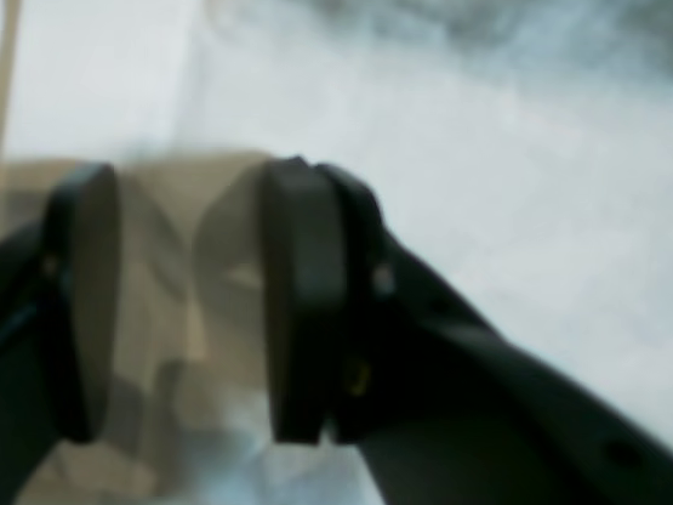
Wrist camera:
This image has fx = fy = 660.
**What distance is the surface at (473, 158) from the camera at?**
About 14 cm

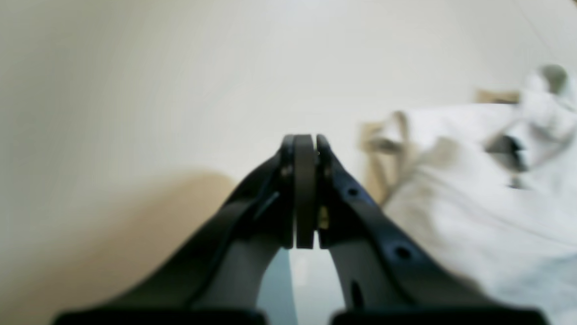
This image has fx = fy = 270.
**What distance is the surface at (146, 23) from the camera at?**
About 17 cm

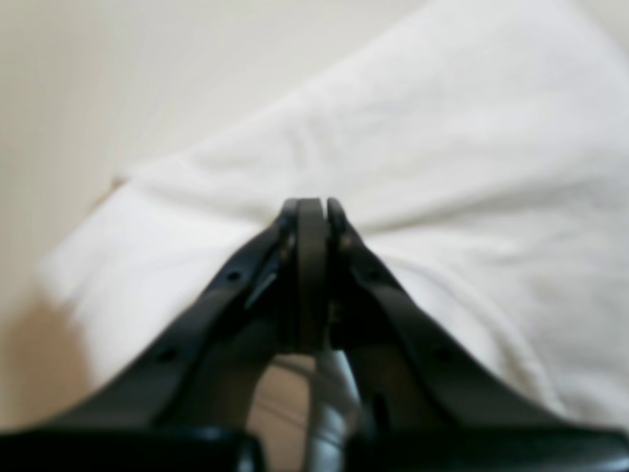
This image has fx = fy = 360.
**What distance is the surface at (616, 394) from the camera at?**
About 17 cm

